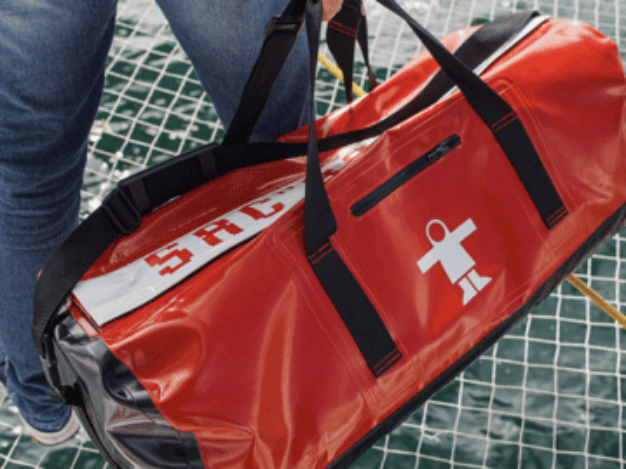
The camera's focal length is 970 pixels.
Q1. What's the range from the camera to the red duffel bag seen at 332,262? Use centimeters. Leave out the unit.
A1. 98

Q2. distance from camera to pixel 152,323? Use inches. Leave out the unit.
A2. 36

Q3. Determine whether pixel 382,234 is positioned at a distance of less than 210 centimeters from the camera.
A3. Yep.

